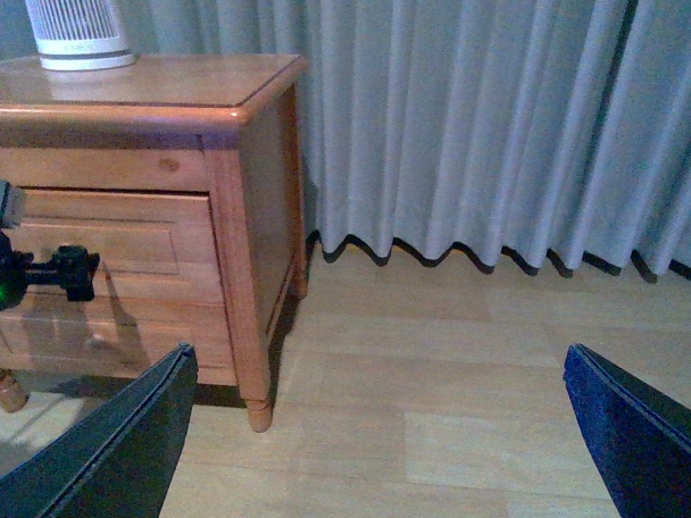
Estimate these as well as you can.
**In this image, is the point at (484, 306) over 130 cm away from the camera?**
No

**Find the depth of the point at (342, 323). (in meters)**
0.939 m from the camera.

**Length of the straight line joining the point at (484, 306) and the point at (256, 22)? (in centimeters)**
That's roughly 75.8 cm.

